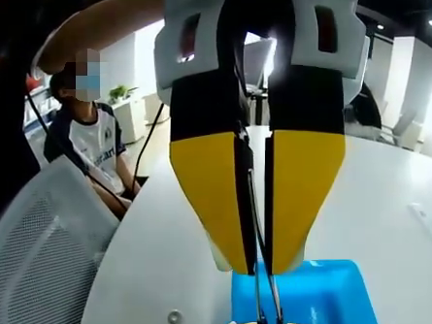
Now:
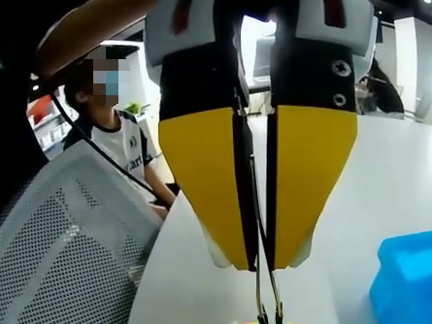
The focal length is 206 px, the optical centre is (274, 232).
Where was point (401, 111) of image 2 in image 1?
[378, 126]
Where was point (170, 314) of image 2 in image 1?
[111, 291]
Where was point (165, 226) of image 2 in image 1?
[118, 225]
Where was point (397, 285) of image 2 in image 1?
[234, 295]
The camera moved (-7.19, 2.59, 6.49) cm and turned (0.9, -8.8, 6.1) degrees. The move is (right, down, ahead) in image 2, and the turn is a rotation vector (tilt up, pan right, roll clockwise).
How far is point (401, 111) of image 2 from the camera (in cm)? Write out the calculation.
Match in image 1: (378, 126)
Lens distortion: too large to triangulate
Depth by eye ~ 148.4 cm
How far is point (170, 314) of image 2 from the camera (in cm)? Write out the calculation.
Match in image 1: (111, 291)
Lens distortion: too large to triangulate
Depth by eye ~ 14.5 cm
